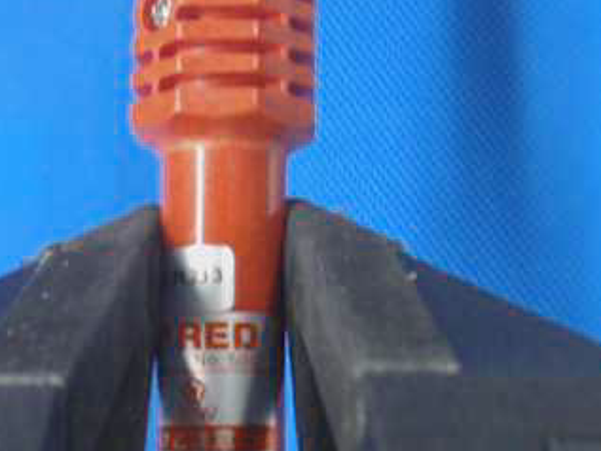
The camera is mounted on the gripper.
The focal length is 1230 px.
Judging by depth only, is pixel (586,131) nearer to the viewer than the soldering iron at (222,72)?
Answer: no
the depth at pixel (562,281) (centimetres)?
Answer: 20.9 centimetres
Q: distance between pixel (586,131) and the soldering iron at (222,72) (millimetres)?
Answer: 84 millimetres
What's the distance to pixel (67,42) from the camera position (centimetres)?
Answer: 22.6 centimetres
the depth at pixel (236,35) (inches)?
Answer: 5.9 inches
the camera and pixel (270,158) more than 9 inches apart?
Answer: no
